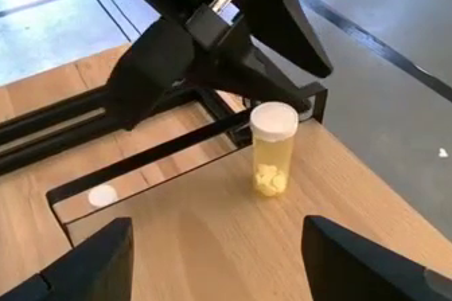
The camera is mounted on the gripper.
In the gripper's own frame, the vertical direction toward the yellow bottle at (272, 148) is down.
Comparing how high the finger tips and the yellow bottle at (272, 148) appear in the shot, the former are lower.
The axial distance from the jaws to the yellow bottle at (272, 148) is 5.4 in.
